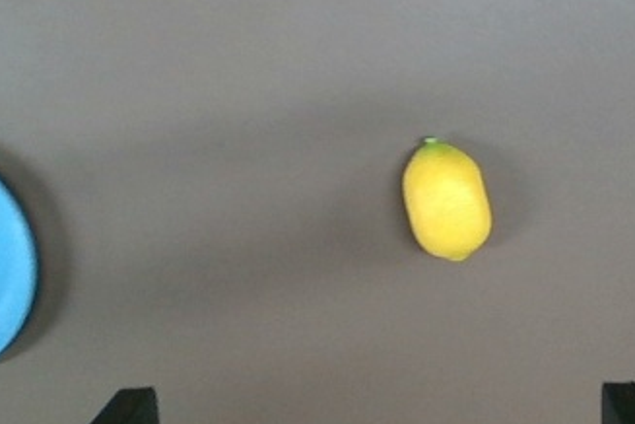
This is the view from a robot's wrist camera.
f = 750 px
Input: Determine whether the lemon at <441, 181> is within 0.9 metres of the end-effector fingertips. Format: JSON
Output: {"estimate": true}
